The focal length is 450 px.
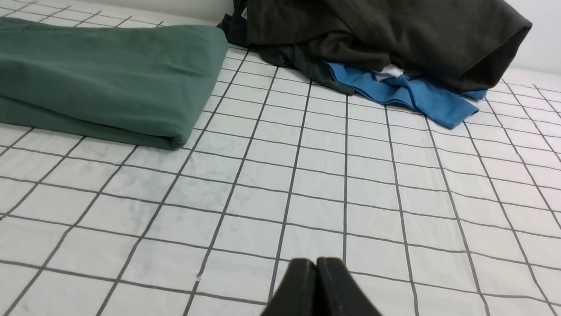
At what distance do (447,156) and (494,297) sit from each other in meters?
0.19

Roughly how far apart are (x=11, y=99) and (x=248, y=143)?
214 mm

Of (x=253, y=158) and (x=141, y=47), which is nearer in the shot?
(x=253, y=158)

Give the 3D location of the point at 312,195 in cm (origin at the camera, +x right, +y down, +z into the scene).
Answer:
(2.8, 3.2, 38.3)

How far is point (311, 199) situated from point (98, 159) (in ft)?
0.60

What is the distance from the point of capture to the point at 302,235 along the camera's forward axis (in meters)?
0.34

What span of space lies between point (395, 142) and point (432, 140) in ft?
0.15

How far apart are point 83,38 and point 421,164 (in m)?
0.41

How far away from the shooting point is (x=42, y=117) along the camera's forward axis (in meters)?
0.42

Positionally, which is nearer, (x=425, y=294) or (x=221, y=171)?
(x=425, y=294)

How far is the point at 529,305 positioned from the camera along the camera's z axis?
0.30 m

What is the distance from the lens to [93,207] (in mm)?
342

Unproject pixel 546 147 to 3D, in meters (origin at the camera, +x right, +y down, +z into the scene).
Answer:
(0.304, -0.012, 0.507)

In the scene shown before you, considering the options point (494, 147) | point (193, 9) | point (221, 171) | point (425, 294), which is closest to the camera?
point (425, 294)

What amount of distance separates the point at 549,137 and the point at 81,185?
50.6cm

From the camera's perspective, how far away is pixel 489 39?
1.786ft

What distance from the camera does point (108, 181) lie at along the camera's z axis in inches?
14.55

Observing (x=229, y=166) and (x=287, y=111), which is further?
(x=287, y=111)

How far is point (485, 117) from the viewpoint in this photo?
1.837 ft

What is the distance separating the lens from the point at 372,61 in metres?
0.59

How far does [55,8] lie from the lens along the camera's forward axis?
0.72 m

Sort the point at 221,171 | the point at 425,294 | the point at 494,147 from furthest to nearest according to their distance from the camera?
the point at 494,147, the point at 221,171, the point at 425,294

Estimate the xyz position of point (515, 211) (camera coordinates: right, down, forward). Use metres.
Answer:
(0.209, 0.048, 0.394)
